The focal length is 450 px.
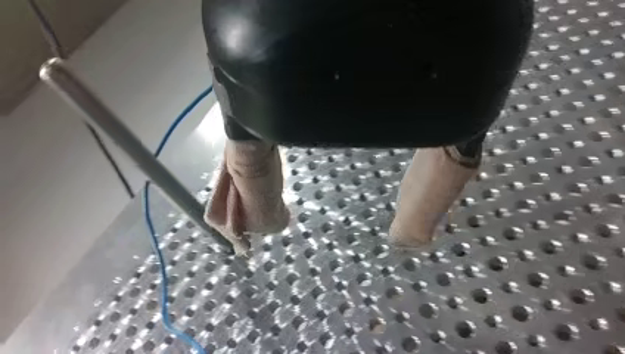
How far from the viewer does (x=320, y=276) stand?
0.268m

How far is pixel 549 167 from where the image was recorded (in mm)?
261

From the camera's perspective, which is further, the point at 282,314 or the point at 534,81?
the point at 534,81

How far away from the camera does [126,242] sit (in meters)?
0.340

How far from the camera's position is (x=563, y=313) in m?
0.213

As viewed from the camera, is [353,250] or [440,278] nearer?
[440,278]

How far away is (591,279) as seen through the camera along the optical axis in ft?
0.714

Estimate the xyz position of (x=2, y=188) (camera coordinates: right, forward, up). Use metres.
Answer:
(-1.211, 1.721, 0.011)

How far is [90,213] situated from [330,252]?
1402 mm

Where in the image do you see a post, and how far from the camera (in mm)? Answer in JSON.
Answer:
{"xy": [126, 145], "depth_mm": 221}

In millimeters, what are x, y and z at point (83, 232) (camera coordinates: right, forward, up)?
(-740, 1420, -131)

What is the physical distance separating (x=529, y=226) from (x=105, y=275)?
0.936 ft

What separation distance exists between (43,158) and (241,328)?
180.8 cm

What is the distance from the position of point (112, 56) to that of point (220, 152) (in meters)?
2.011

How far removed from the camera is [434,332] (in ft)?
0.747

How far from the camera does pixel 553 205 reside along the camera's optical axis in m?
0.246

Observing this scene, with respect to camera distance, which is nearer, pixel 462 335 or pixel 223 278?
pixel 462 335

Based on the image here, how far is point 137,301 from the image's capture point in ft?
0.995
